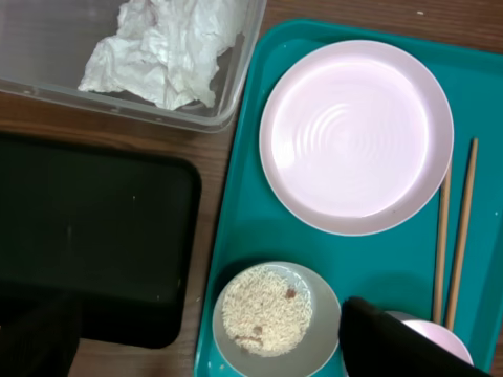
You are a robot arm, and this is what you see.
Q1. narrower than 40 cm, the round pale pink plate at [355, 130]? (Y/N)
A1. Y.

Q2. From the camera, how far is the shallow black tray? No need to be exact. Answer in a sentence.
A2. As far as I can tell, the shallow black tray is 35 cm from the camera.

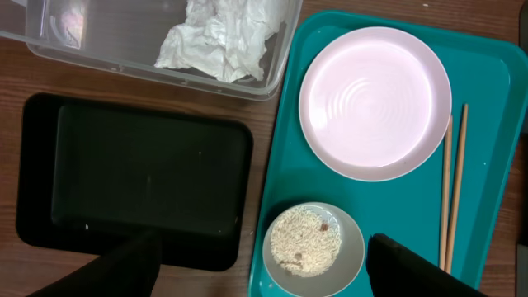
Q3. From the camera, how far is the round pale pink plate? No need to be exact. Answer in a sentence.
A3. As far as I can tell, the round pale pink plate is 34 cm from the camera.

